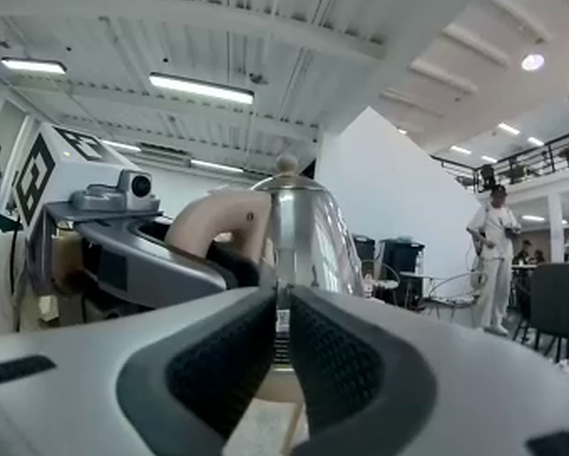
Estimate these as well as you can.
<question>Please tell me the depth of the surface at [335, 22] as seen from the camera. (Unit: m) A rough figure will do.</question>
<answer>1.64m</answer>
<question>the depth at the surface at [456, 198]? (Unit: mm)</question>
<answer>4625mm</answer>
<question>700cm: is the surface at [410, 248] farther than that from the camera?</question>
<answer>no</answer>
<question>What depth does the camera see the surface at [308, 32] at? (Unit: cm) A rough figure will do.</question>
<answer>165cm</answer>
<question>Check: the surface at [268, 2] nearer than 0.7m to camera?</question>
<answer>no</answer>
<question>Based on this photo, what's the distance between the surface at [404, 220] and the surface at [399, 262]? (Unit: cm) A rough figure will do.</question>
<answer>80cm</answer>
